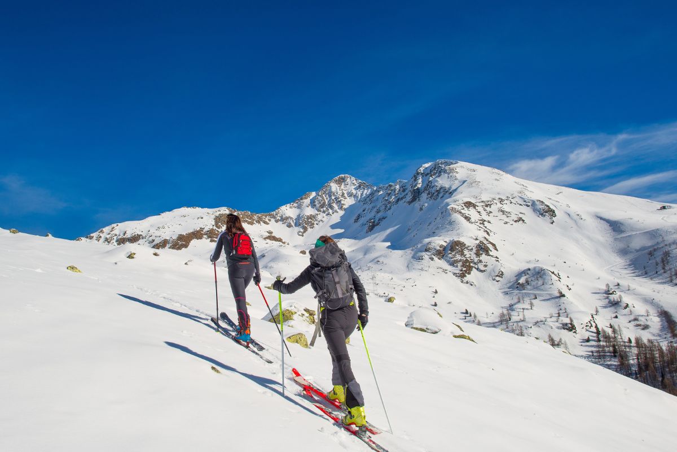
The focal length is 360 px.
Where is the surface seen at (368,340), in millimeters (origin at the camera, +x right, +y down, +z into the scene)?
(1272, 4930, 15672)

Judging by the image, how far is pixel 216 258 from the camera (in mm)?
10898

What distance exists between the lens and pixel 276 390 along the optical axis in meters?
7.02

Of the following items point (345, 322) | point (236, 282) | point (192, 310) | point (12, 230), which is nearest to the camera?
point (345, 322)

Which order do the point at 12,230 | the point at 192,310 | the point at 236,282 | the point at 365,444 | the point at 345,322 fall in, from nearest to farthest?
the point at 365,444
the point at 345,322
the point at 236,282
the point at 192,310
the point at 12,230

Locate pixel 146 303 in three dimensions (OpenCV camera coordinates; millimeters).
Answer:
(-6527, 2644, 12438)

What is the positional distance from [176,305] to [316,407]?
896 cm

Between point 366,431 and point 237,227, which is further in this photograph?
point 237,227

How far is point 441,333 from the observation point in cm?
2317

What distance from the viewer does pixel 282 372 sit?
661 centimetres

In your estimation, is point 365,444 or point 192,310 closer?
point 365,444

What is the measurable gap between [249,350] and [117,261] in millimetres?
21221

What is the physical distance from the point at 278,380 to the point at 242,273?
3439mm

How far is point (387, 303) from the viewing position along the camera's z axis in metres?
32.8

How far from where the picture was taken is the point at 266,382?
7375mm

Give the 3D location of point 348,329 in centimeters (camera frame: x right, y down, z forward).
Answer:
(20, 200, 707)

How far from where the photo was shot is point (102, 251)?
29.5 metres

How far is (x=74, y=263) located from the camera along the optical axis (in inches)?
834

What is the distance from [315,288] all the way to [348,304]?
743mm

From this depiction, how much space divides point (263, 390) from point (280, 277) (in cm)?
252

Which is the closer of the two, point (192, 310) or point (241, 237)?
point (241, 237)

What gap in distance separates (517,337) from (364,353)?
19.5 meters

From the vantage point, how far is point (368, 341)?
612 inches
